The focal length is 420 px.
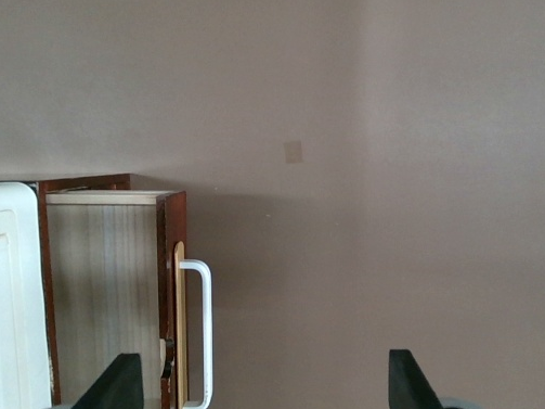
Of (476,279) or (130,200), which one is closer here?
(130,200)

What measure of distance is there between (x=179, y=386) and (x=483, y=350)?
1.403 feet

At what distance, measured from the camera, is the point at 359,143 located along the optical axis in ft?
1.856

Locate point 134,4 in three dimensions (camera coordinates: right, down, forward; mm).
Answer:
(-182, -265, 564)

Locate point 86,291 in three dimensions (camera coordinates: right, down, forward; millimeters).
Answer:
(-209, 98, 482)

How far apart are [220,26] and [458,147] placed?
358 millimetres

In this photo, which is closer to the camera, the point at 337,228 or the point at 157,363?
the point at 157,363

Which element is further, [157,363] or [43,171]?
[43,171]

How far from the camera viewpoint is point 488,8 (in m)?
0.531

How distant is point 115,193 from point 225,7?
0.950 ft

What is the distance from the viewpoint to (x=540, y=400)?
0.594 metres

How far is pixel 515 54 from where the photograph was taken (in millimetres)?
536

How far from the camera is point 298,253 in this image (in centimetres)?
59.1

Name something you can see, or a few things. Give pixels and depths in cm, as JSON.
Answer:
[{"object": "handle", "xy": [207, 333], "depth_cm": 45.5}]

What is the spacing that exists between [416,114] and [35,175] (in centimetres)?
53.5

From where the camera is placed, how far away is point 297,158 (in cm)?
57.4

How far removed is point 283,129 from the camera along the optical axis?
22.47 inches

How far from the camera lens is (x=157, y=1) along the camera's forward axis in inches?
22.12
